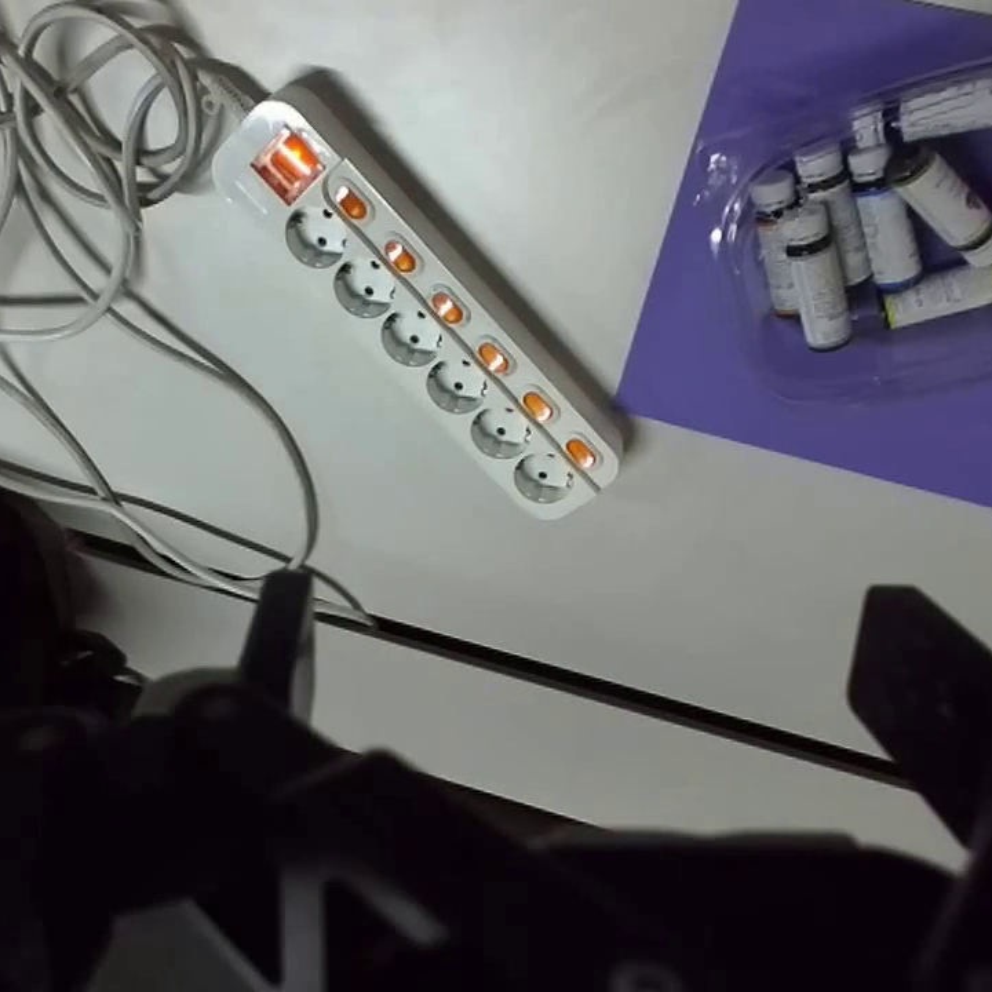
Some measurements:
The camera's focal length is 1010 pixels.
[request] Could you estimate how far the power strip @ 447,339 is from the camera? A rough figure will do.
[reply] It's 63 centimeters away.
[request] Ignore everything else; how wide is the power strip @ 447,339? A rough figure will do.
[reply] The power strip @ 447,339: about 8 centimeters.
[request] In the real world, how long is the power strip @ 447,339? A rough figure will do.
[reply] About 31 centimeters, I think.
